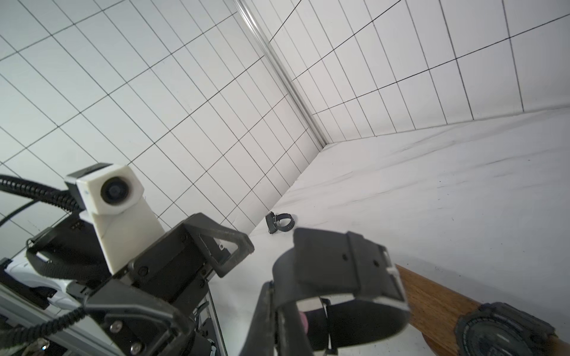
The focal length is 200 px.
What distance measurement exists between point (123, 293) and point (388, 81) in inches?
28.38

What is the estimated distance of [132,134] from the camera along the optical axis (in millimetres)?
579

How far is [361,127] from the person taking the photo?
676 millimetres

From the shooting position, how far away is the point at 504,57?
1.275 feet

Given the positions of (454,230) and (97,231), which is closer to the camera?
(97,231)

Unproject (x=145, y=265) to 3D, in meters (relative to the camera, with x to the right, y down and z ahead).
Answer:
(-0.085, 0.053, 0.128)

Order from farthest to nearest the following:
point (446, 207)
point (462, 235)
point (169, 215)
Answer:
point (169, 215), point (446, 207), point (462, 235)

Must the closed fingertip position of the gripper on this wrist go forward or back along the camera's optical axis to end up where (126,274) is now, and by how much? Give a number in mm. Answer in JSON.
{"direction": "forward", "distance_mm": 29}

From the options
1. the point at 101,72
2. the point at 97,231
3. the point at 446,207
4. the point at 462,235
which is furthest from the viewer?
the point at 101,72

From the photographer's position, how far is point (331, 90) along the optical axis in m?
0.76

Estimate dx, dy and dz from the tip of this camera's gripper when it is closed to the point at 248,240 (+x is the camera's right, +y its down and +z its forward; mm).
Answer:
(-20, -12, 38)

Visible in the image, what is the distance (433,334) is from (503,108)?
1.629 feet

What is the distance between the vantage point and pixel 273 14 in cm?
67.1

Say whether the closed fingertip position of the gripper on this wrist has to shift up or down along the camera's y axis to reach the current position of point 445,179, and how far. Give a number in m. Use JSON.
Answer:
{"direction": "up", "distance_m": 0.048}

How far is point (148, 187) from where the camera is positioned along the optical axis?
0.61m

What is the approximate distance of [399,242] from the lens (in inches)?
13.69

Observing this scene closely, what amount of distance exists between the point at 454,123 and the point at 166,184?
83.8 centimetres

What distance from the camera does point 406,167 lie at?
0.45m

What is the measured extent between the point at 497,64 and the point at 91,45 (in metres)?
0.93

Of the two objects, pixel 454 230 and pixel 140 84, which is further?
pixel 140 84

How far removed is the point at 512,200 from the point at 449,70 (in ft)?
1.03

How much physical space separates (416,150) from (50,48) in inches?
35.51

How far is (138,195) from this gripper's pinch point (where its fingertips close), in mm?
106

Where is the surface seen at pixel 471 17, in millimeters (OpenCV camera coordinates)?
(386, -295, 394)

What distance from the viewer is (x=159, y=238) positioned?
14.0 centimetres

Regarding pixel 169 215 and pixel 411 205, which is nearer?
pixel 411 205

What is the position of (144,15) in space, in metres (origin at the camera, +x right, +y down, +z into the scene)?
(-0.360, -0.411, 0.541)
